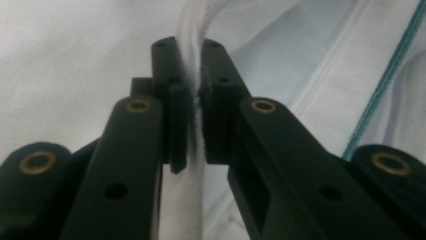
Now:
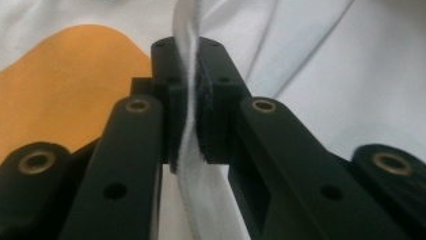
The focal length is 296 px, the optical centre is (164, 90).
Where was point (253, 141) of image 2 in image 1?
on the gripper
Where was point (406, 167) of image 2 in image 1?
on the gripper
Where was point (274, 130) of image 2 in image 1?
on the gripper
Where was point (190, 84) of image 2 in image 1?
moved
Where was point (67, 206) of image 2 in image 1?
on the gripper
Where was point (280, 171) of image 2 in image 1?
on the gripper
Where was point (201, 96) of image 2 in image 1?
on the gripper
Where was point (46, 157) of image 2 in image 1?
on the gripper
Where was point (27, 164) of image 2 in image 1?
on the gripper
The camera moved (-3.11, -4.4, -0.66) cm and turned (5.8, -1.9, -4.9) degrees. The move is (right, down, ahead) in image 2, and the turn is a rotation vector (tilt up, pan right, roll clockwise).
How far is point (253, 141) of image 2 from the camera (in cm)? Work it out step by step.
In image 1: it moves with the camera, so can't triangulate
Depth by eye: about 6.9 cm
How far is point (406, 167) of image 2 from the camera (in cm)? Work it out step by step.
In image 1: it moves with the camera, so can't triangulate
Depth by eye: about 6.1 cm
